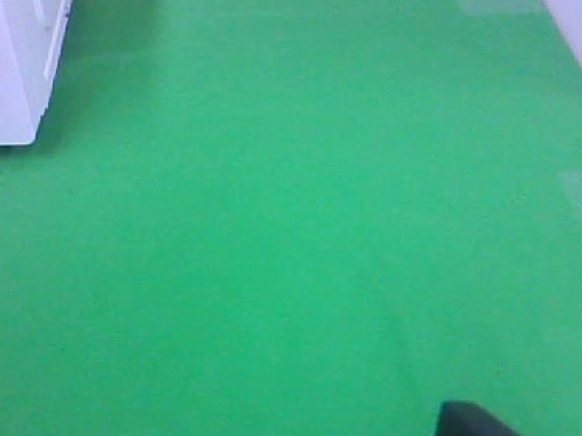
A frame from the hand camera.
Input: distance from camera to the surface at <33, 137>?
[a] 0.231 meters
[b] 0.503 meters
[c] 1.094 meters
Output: b
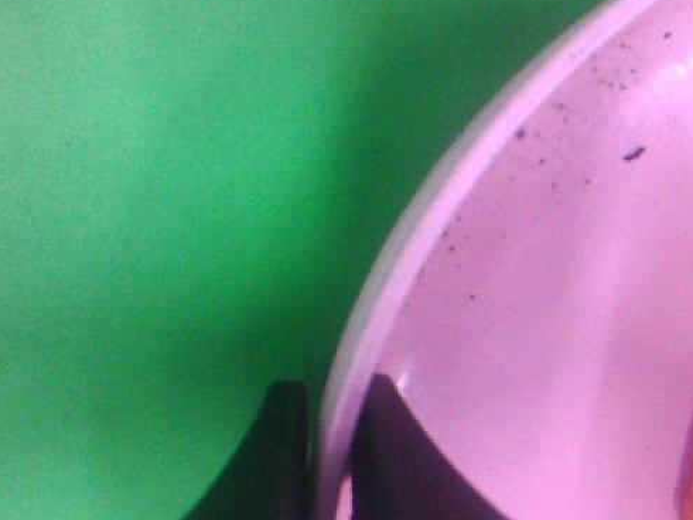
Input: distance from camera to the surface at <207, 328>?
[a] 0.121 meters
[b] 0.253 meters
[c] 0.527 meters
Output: a
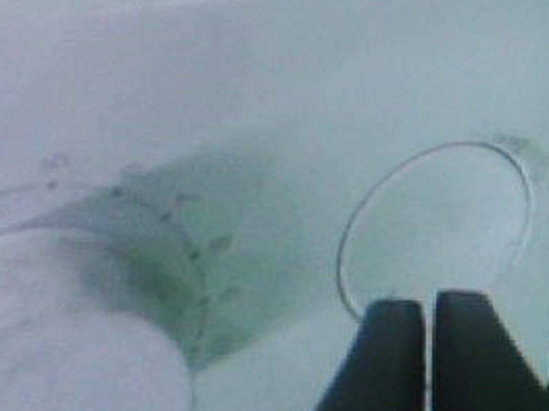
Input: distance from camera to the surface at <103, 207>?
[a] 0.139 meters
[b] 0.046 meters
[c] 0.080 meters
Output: a
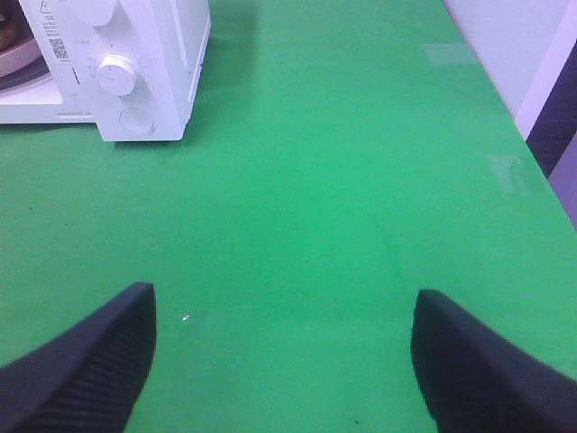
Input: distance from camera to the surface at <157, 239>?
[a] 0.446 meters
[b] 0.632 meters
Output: a
